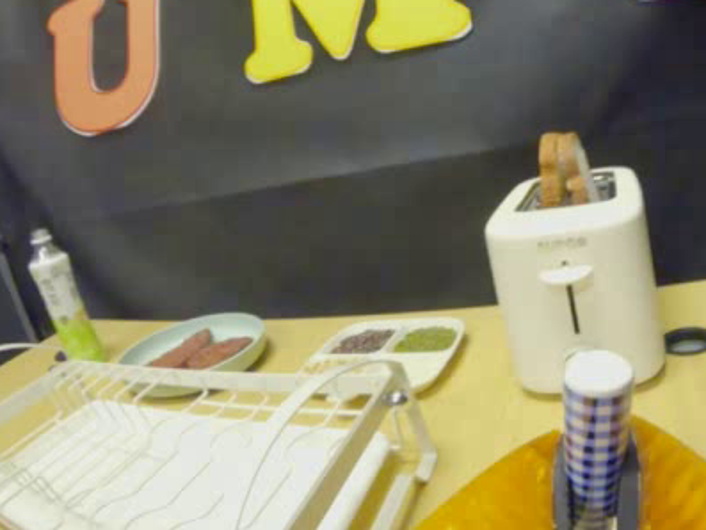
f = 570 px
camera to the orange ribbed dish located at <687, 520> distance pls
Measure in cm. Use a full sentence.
The camera sees the orange ribbed dish located at <687, 520> at a depth of 8.4 cm.
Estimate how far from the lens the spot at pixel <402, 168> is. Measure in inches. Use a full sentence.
The estimated depth of the spot at pixel <402, 168> from the camera is 31.1 in.
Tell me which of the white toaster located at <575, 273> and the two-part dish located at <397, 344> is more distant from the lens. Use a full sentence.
In this photo, of the white toaster located at <575, 273> and the two-part dish located at <397, 344>, the more distant one is the two-part dish.
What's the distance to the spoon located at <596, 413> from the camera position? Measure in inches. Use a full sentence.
The estimated depth of the spoon located at <596, 413> from the camera is 3.9 in.
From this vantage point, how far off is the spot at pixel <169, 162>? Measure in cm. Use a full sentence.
The distance between the lens and the spot at pixel <169, 162> is 93.3 cm.
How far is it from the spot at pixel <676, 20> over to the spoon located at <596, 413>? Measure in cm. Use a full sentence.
The distance separating the spot at pixel <676, 20> and the spoon located at <596, 413> is roughly 72.5 cm.
